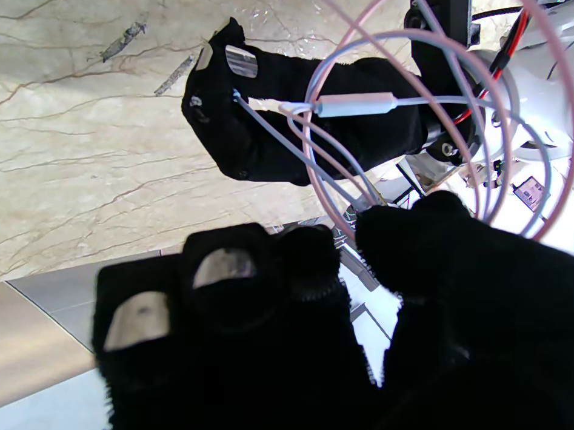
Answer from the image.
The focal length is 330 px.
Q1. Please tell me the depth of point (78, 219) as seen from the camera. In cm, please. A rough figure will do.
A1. ~40 cm

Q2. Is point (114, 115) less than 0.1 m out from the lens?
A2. no

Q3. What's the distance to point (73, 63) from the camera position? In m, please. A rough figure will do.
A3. ~0.25 m

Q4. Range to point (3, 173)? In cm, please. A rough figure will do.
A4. ~30 cm

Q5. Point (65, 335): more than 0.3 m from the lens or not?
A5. yes

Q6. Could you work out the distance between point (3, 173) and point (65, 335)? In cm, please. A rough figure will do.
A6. ~26 cm

